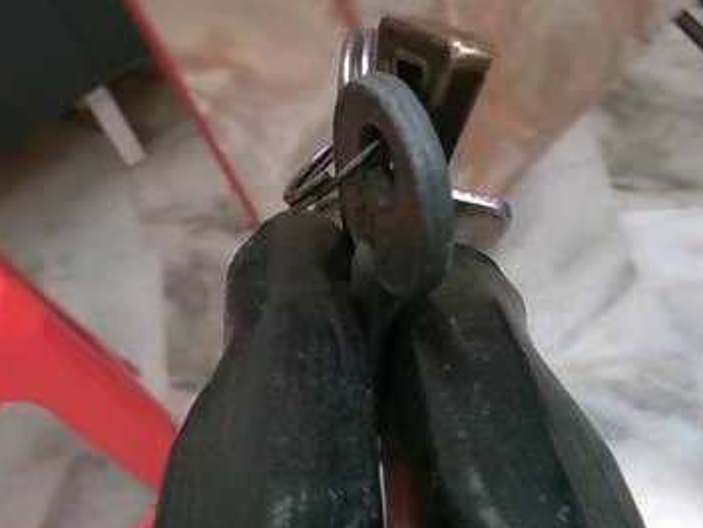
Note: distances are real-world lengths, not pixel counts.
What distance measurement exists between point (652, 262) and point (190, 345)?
0.62 metres

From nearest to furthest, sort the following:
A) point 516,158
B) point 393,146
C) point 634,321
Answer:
1. point 393,146
2. point 516,158
3. point 634,321

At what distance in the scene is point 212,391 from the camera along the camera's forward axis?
67 millimetres

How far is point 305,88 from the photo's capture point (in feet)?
1.93

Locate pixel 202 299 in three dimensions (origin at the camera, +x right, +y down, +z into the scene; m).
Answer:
(-0.222, 0.052, 1.193)

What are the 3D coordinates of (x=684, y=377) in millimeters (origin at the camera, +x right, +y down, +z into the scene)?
(367, 124, 925)

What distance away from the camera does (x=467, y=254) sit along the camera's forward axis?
0.275ft

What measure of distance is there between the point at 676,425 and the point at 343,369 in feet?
3.00

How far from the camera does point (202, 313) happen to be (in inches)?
46.33

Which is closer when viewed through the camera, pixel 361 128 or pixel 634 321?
pixel 361 128

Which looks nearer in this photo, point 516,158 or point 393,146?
point 393,146

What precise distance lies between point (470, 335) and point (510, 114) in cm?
75.0

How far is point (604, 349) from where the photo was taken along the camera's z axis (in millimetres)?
970

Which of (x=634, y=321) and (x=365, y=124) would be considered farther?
(x=634, y=321)

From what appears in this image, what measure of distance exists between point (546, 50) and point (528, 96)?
47mm

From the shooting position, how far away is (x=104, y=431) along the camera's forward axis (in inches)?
29.02

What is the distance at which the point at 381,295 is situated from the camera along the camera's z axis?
0.251 feet

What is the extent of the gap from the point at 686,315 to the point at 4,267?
74.7 cm

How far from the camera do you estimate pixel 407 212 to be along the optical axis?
71mm

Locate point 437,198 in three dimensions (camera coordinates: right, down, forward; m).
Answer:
(0.007, -0.006, 0.069)

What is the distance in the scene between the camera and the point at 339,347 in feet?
0.22

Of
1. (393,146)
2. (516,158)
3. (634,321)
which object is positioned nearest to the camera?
(393,146)

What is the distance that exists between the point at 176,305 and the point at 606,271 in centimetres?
60.4
